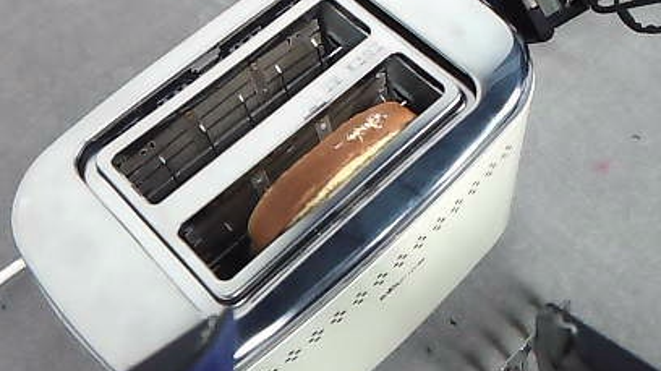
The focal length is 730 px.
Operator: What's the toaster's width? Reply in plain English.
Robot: roughly 9.8 inches
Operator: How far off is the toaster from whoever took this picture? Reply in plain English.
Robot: It's 13.4 inches away.
